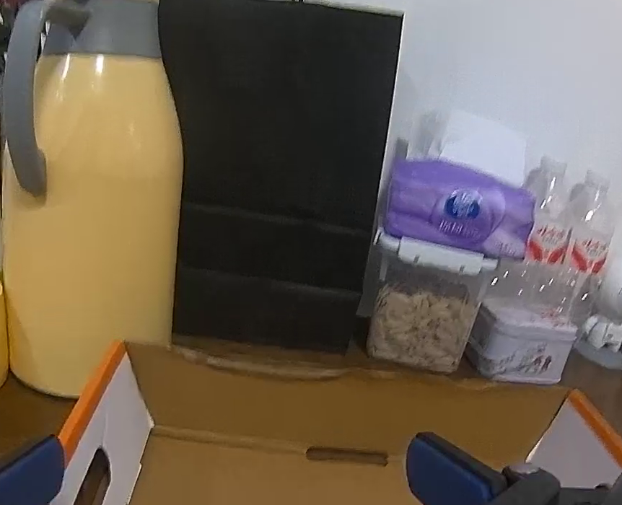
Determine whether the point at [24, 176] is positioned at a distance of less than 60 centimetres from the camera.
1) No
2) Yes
2
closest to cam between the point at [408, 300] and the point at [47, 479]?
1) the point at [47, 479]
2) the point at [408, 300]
1
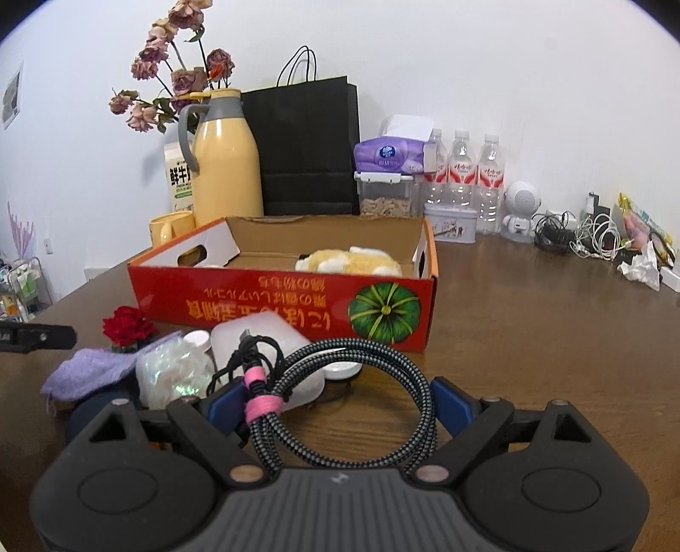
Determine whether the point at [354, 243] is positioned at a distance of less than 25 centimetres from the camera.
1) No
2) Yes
1
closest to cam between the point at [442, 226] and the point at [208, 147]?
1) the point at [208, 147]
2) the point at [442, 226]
1
